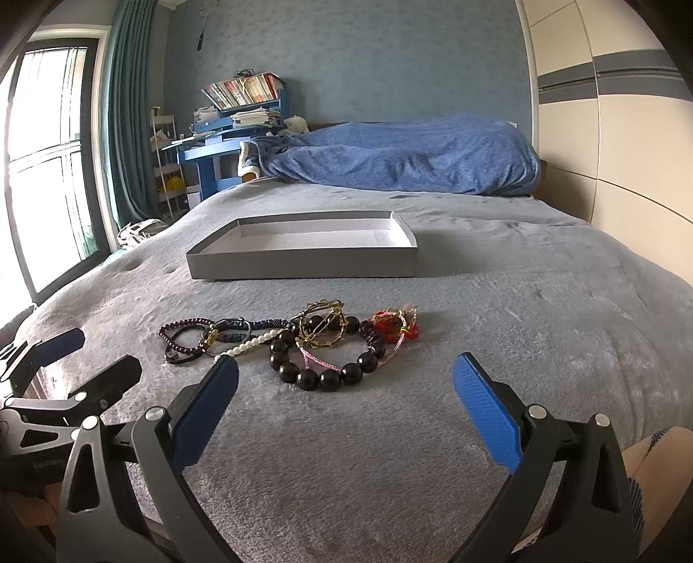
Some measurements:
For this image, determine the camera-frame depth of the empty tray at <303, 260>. Maybe 298 mm.
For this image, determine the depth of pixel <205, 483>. Maybe 97 mm.
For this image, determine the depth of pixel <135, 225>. Maybe 1465 mm.
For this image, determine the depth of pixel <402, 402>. Maybe 151 mm.
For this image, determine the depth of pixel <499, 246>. Maybe 400 mm.
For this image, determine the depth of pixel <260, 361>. Maybe 190 mm.
